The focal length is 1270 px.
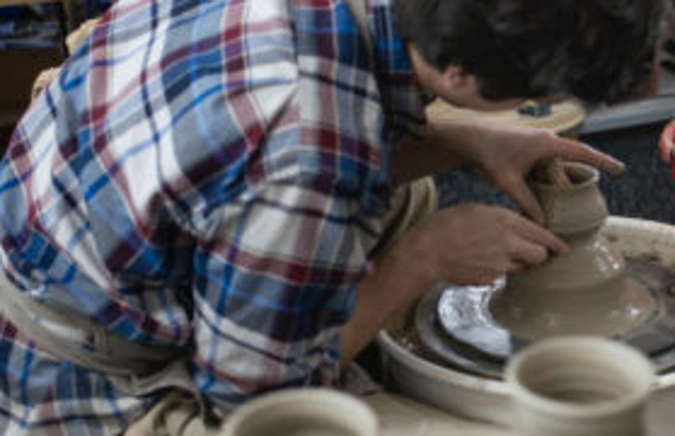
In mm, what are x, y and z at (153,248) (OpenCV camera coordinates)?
(-238, 39, 1666)

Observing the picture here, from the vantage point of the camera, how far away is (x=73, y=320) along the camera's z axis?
183cm

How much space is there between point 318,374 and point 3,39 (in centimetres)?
237

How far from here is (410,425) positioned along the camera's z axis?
2.01m

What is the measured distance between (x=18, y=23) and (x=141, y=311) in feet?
8.20

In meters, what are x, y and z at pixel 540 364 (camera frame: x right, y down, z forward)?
(0.20, 0.14, 1.22)

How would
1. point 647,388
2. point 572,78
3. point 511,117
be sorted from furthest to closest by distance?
point 511,117 > point 572,78 > point 647,388

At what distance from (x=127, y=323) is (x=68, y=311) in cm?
10

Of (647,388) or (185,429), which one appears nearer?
(647,388)

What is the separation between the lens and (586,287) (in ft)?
6.74

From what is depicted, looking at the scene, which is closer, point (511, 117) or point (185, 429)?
point (185, 429)

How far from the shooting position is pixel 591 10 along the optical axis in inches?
60.3

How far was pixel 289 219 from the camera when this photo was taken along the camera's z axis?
1552 millimetres

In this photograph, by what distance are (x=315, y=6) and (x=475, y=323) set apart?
2.34 ft

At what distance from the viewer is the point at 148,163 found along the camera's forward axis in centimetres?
163

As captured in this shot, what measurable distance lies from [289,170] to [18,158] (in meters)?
0.51

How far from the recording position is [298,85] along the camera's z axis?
1.58 metres

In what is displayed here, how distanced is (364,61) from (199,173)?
0.27 metres

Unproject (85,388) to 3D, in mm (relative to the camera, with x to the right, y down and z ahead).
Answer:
(-364, 248, 1865)

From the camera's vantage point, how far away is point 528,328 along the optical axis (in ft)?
6.85

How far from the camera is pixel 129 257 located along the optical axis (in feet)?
5.53

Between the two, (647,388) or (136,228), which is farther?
(136,228)

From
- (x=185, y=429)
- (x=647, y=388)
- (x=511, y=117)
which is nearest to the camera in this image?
(x=647, y=388)
